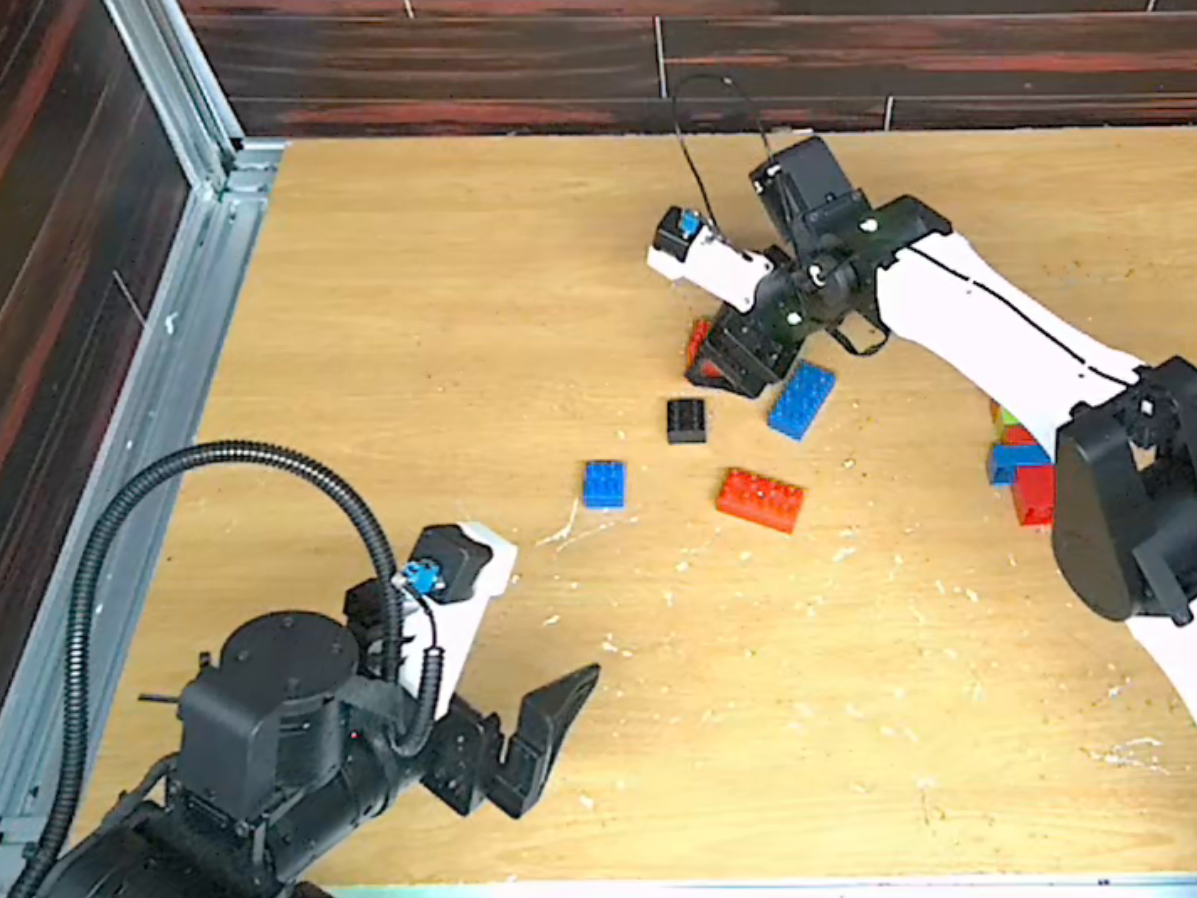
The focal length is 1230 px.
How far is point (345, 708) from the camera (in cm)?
53.4
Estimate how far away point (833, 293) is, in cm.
81.7
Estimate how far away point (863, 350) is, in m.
0.90
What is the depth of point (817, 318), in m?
0.91
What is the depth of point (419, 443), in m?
1.03
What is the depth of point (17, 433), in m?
0.94
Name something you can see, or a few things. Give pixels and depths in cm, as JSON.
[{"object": "red long lego", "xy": [743, 496], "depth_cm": 96.8}, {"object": "blue long lego", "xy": [799, 406], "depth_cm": 102.2}]
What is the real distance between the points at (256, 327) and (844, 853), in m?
0.67
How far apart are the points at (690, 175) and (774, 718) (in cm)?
40.2
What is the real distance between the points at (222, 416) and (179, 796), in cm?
56.7
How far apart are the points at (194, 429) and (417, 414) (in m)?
0.19
